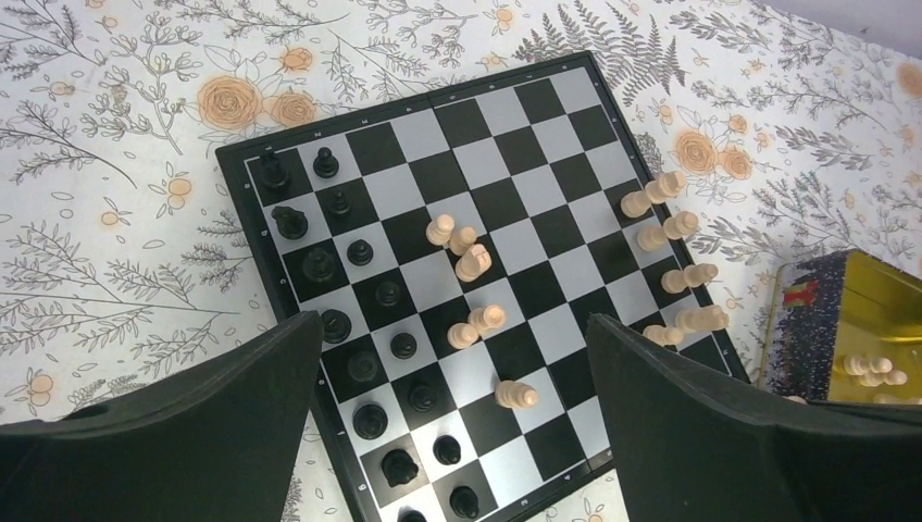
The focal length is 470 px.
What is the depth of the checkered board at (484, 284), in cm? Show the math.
Actual span ≈ 27.7 cm
Edges: (414, 97), (564, 495)
Span in pixels = √((564 − 414)² + (495 − 97)²) = 425 px
Depth = focal length × actual span ÷ span in pixels = 470 × 27.7 ÷ 425 = 30.6 cm
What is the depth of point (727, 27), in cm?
42.8
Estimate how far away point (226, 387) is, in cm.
9.0
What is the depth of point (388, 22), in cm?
34.7
